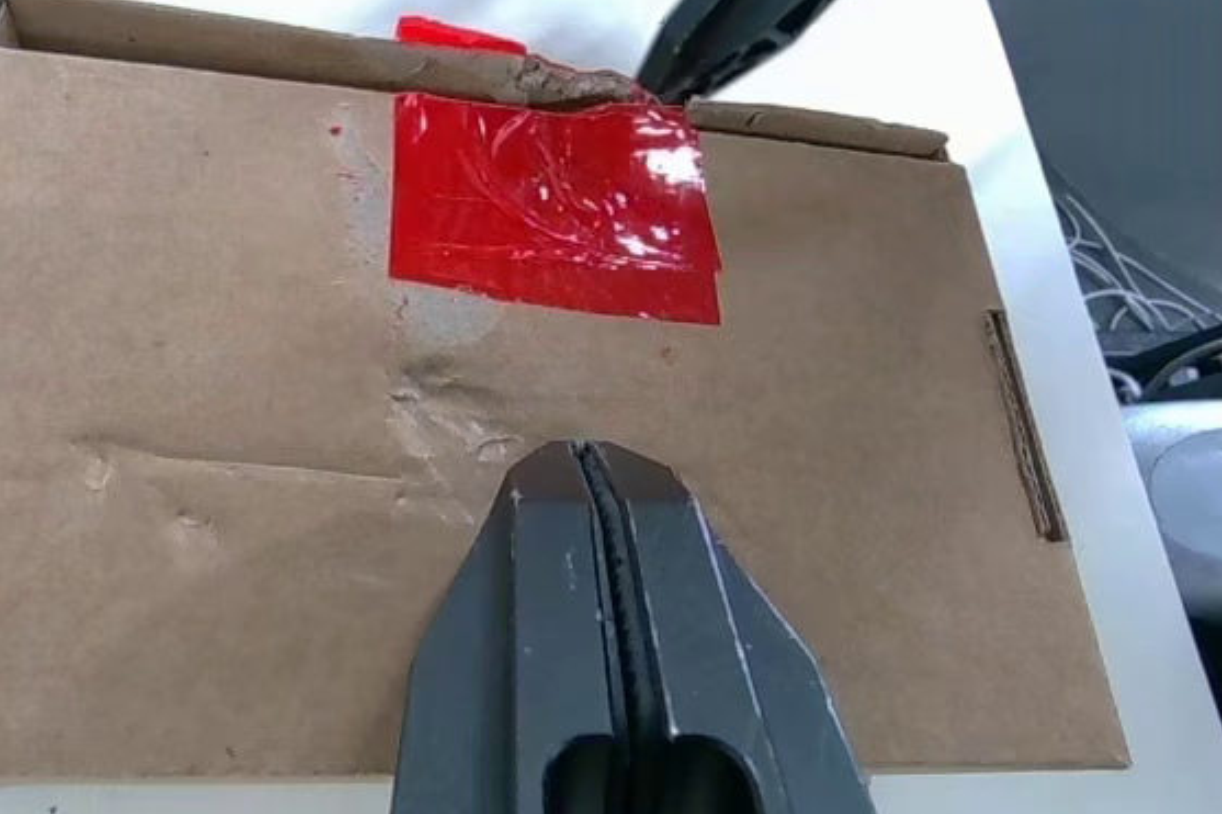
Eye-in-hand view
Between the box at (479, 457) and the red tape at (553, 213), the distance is 4 centimeters.
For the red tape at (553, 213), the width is 5 centimeters.
